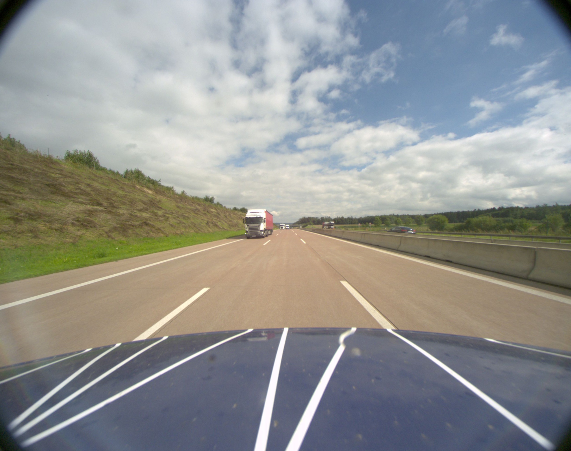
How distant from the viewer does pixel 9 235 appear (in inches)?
421

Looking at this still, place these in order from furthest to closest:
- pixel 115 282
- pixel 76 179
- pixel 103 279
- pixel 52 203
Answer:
pixel 76 179
pixel 52 203
pixel 103 279
pixel 115 282

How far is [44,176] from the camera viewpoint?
1848 cm

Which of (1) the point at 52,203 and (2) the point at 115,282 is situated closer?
(2) the point at 115,282

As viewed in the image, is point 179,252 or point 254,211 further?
point 254,211

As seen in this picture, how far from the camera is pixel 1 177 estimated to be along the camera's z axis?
573 inches

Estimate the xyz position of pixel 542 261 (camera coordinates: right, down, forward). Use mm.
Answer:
(6166, 823, 4833)

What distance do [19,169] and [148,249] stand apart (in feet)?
43.2

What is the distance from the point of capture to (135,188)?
1272 inches

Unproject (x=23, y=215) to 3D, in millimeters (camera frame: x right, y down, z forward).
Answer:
(-16379, -788, 12495)

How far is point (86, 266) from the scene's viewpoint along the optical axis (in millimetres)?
9076

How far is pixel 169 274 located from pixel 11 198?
15.8 m

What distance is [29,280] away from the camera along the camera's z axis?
22.7 ft

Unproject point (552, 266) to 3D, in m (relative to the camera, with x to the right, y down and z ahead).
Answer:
(6.17, 0.89, 4.65)

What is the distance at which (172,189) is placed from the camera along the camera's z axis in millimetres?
55633

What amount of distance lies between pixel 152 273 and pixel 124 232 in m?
13.8

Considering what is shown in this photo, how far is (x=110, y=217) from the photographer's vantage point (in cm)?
1888

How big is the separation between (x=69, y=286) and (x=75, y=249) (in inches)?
356

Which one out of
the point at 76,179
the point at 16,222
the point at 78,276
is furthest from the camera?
the point at 76,179

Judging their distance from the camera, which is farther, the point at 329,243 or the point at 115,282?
the point at 329,243

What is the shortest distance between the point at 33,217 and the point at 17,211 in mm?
704

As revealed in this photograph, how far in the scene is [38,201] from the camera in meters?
14.7

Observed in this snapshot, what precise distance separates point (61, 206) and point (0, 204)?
146 inches
